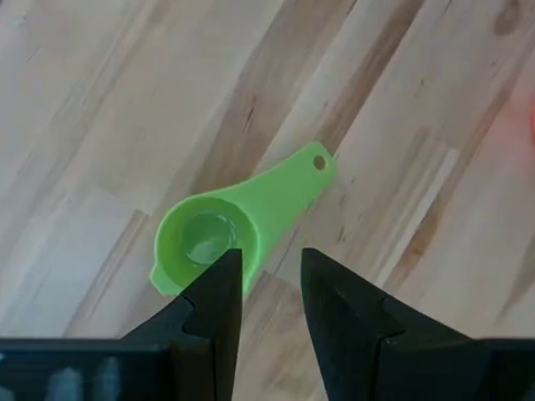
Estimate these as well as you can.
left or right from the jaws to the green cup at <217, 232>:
Left
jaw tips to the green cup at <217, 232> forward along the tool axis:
13.3 centimetres
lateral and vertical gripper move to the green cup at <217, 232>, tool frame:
Left by 2.7 centimetres / down by 4.9 centimetres
